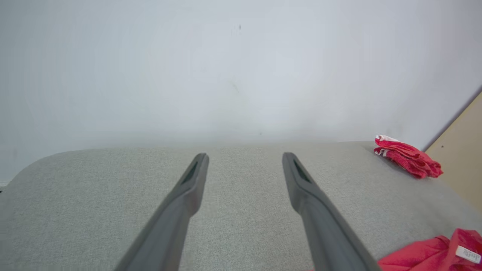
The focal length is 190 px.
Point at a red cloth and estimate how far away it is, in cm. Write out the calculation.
Position in the image: (412, 159)
Edge pixels: (402, 167), (414, 147)
Apparent span = √((414 − 402)² + (167 − 147)²) = 23 px
Actual span ≈ 6.4 cm
Distance from the camera = focal length × actual span ÷ apparent span = 190 × 6.4 ÷ 23 = 52.9 cm
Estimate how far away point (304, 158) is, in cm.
46.0
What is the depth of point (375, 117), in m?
0.829
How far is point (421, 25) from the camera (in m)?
0.620
